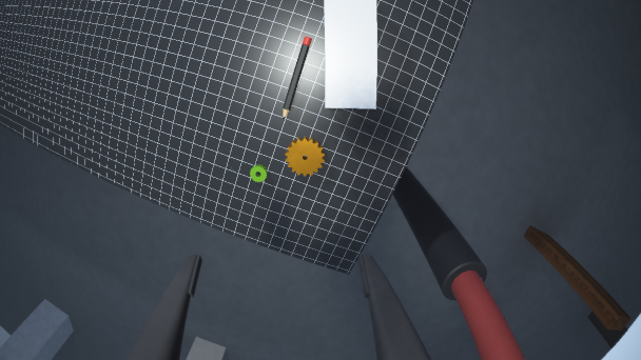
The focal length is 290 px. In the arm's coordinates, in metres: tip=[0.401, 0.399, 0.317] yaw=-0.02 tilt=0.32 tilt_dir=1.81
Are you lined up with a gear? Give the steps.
Gear: at (308, 151)
Where the gripper would land: (306, 143)
Gap right in the image ~ 0.003 m
Gap up in the image ~ -0.010 m
Image right, in the arm's axes = (cos(yaw), sin(yaw)) = (cos(-0.02), sin(-0.02)) = (1.000, -0.020)
Image up, in the arm's axes = (-sin(yaw), cos(yaw)) = (0.020, 1.000)
Move = gap right * image right + gap up * image up = 0.003 * (1.000, -0.020) + (-0.010) * (0.020, 1.000) = (0.003, -0.010) m
Target = tip + move = (0.401, 0.399) + (0.003, -0.010) = (0.404, 0.389) m
Length of the move = sqrt(0.003**2 + (-0.010)**2) = 0.010 m
Lined up (within 0.02 m)? 0.010 < 0.02, so yes
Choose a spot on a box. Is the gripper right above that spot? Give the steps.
Box: at (350, 51)
Where the gripper would land: (306, 143)
Gap right in the image ~ 0.053 m
Gap up in the image ~ 0.117 m
Image right, in the arm's axes = (cos(yaw), sin(yaw)) = (cos(-0.02), sin(-0.02)) = (1.000, -0.020)
Image up, in the arm's axes = (-sin(yaw), cos(yaw)) = (0.020, 1.000)
Move = gap right * image right + gap up * image up = 0.053 * (1.000, -0.020) + 0.117 * (0.020, 1.000) = (0.055, 0.116) m
Target = tip + move = (0.401, 0.399) + (0.055, 0.116) = (0.456, 0.515) m
Length of the move = sqrt(0.055**2 + 0.116**2) = 0.128 m
Lined up (within 0.02 m)? 0.128 >= 0.02, so no
